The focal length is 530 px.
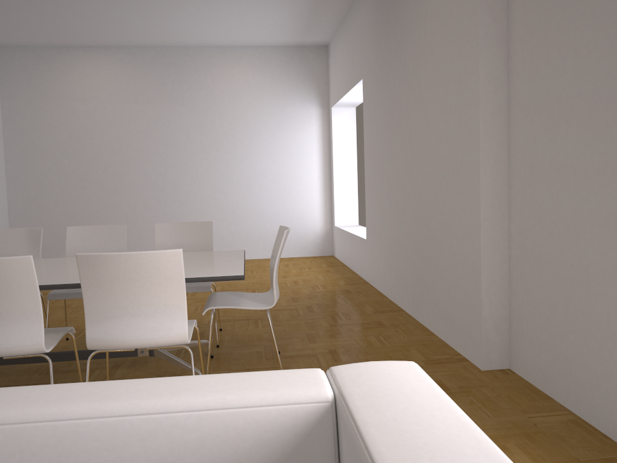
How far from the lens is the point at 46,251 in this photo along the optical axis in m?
8.54

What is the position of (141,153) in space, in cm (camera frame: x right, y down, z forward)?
(-269, -108, 863)

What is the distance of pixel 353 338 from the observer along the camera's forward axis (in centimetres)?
417

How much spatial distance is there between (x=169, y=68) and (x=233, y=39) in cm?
117

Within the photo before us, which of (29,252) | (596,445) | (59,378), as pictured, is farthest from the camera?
(29,252)

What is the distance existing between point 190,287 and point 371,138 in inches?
117

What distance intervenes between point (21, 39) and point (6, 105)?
1.08 metres

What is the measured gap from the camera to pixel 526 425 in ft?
8.55

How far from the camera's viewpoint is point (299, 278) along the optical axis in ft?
22.8

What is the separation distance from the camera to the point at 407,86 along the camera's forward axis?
4673 mm

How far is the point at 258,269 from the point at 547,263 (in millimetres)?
5295

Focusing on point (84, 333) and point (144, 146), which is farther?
point (144, 146)

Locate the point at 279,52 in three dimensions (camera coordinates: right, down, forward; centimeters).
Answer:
(-48, -276, 878)

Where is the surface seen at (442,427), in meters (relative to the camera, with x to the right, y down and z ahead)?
(0.19, 0.29, 0.75)

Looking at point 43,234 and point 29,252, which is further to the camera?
point 43,234

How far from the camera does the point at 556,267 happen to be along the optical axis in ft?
9.30

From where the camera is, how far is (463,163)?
11.6 feet

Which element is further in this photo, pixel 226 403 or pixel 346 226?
pixel 346 226

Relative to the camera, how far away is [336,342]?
13.4 ft

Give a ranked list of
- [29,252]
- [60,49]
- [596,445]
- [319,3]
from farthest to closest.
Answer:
[60,49] → [319,3] → [29,252] → [596,445]

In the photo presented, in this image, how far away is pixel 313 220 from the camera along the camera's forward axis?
9.02 meters

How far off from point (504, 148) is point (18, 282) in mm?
2768

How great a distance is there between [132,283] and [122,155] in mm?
6637
